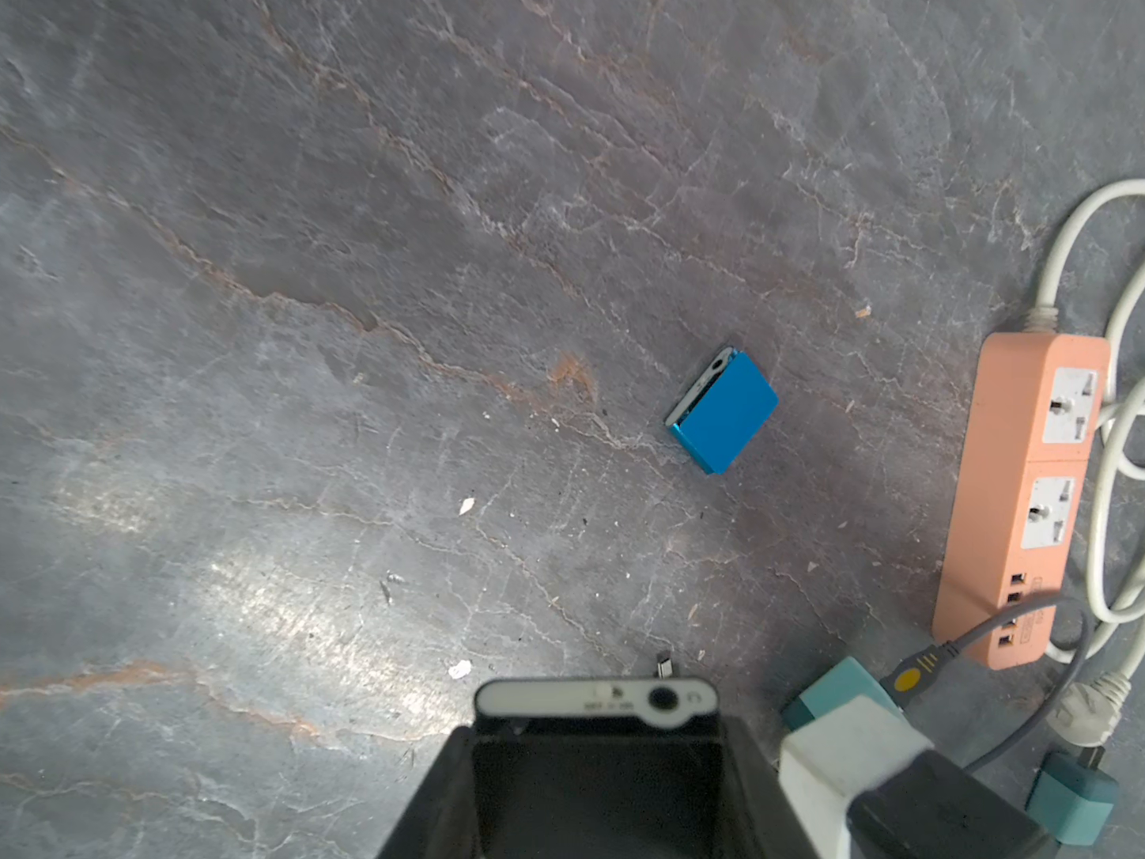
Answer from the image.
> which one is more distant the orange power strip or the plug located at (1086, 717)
plug
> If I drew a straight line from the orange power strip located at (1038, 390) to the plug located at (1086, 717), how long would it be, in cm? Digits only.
22.2
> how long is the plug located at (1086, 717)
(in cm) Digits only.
5.1
